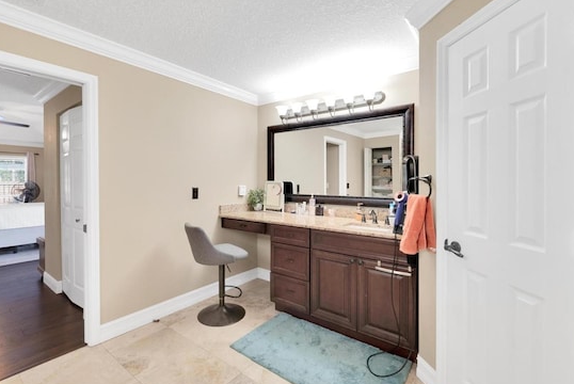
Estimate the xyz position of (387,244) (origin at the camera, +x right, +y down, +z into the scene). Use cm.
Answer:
(73, 38, 204)

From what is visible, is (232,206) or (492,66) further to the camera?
(232,206)

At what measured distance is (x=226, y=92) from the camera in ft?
10.3

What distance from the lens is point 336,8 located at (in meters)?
1.72

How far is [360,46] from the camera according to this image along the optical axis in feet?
7.25

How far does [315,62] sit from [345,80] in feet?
1.60

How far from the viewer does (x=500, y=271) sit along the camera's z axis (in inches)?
42.3

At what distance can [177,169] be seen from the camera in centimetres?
271

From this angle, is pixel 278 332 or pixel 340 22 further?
pixel 278 332

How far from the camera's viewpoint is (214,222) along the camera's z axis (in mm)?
3140

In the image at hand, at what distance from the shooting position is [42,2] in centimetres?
161

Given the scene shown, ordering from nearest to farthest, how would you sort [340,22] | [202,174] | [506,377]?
[506,377], [340,22], [202,174]

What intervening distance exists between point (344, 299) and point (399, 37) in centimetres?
210

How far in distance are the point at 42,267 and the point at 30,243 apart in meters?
1.91

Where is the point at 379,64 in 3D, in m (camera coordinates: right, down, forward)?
(0.85, -1.18, 2.53)

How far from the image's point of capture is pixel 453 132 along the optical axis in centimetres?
132

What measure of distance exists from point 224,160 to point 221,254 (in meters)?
1.21

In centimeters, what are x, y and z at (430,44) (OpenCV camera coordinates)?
(85, -88, 163)

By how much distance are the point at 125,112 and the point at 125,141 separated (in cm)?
25

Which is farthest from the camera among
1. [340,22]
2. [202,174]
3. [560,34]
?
[202,174]

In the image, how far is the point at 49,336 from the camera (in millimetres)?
2229

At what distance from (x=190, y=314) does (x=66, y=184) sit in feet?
6.41
